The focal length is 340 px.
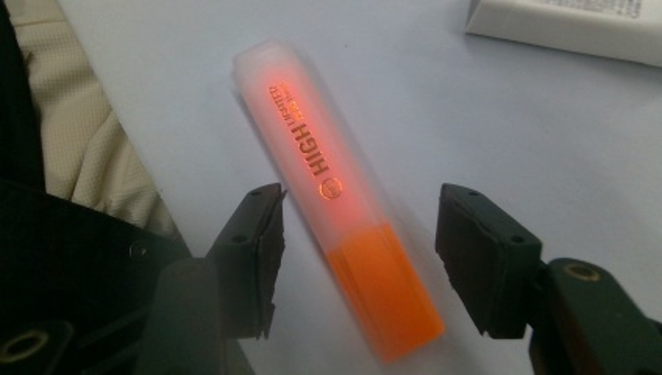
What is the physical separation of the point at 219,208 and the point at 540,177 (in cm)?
12.4

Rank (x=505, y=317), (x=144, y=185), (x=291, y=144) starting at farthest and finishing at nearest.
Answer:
1. (x=144, y=185)
2. (x=291, y=144)
3. (x=505, y=317)

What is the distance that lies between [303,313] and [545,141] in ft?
0.373

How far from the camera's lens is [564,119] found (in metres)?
0.133

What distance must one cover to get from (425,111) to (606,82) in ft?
0.242

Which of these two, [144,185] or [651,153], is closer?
[651,153]

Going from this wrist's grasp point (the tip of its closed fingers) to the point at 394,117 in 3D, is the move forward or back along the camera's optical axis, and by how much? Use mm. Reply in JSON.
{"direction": "forward", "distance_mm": 23}

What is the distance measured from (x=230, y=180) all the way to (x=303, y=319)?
2.33 inches

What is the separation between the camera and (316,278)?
0.126 m

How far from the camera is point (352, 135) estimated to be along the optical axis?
0.440ft

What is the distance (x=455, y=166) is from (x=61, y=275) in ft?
0.798

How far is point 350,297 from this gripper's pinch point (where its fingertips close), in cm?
3.1

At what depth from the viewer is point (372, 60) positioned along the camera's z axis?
0.458 feet

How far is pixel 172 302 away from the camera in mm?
58

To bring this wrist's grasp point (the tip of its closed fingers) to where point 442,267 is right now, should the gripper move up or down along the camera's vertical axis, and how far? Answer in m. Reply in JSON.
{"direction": "down", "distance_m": 0.023}

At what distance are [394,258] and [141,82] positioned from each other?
0.123 meters

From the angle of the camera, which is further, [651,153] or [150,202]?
[150,202]

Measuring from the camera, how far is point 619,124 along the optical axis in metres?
0.132

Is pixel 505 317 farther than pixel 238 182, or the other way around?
pixel 238 182

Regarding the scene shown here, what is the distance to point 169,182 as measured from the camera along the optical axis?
0.132 meters

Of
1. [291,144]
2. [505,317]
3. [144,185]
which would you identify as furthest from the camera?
[144,185]

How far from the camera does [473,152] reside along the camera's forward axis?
132 millimetres

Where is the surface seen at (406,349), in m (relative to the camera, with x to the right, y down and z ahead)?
(0.025, 0.053, 0.111)

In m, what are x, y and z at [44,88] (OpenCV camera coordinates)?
(-0.209, -0.072, 0.246)

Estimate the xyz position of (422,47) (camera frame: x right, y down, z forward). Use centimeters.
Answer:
(3.8, -5.8, 14.0)

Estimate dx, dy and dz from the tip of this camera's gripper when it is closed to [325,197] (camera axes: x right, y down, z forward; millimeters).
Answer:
(-11, -3, 4)

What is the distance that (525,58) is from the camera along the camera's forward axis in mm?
137
